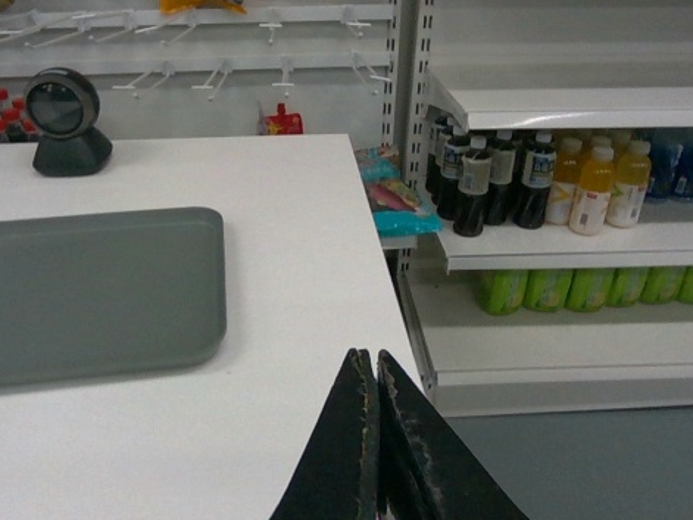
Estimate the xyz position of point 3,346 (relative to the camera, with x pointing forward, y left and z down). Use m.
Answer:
(0.470, 0.281, 0.071)

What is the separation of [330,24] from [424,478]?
1.26 m

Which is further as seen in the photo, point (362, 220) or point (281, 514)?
point (362, 220)

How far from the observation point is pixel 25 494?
364 millimetres

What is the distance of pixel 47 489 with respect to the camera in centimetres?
36.8

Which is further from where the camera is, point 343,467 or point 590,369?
point 590,369

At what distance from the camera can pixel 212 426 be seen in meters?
0.41

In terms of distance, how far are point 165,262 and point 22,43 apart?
89.1 cm

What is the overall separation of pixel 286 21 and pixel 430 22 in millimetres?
307

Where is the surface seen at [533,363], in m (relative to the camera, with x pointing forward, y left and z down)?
(1.300, -0.398, 0.219)

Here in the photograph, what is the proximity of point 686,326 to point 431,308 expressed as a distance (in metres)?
0.58

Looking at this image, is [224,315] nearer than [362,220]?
Yes

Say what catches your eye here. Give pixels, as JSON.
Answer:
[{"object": "tray", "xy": [22, 299]}]

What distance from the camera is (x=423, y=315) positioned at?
1.42m

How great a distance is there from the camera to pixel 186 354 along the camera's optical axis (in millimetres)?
464

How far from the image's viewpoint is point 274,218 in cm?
66.5

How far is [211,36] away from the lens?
47.36 inches

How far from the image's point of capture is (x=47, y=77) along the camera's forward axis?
69.6 centimetres
